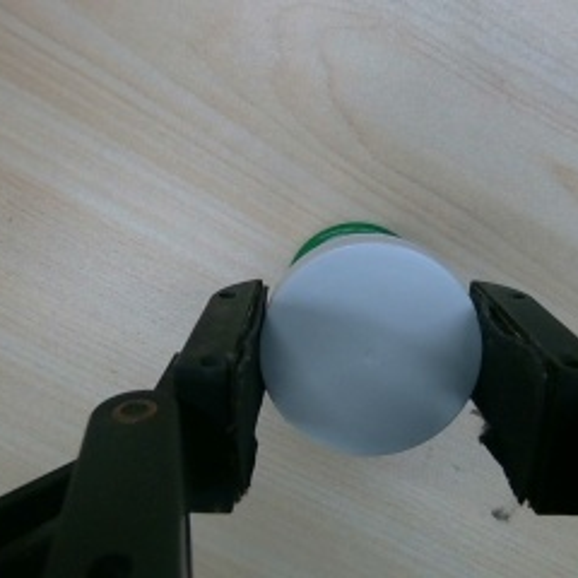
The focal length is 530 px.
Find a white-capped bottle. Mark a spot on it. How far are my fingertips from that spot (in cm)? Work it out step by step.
Where the fingertips would meet: pixel (360, 319), depth ≈ 11.2 cm
White-capped bottle: pixel (369, 345), depth ≈ 8.9 cm
Forward = object depth - fingertip depth = 8.9 - 11.2 = -2.3 cm
Right of the fingertips ≈ 0.0 cm
Down from the fingertips ≈ 0.3 cm
Distance = √(forward² + right² + down²) = √((-2.3)² + 0.0² + 0.3²) = 2.3 cm
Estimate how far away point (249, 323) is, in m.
0.087
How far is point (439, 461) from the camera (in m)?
0.156
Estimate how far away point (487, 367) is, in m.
0.089
